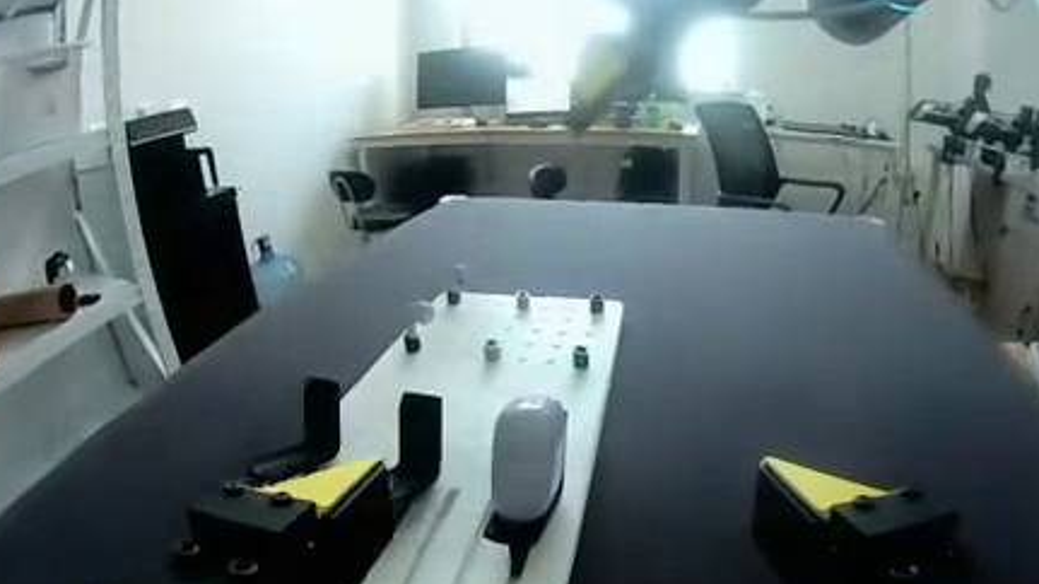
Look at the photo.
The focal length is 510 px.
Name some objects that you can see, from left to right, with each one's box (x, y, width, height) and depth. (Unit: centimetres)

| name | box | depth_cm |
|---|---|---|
| blue water bottle | [251, 234, 50, 75] | 160.6 |
| black office chair | [328, 169, 87, 72] | 189.1 |
| wooden desk | [350, 123, 361, 80] | 212.5 |
| computer monitor | [417, 48, 92, 65] | 257.6 |
| white computer mouse | [492, 396, 77, 128] | 18.0 |
| black office chair | [528, 164, 39, 36] | 193.4 |
| black office chair | [697, 101, 149, 114] | 169.9 |

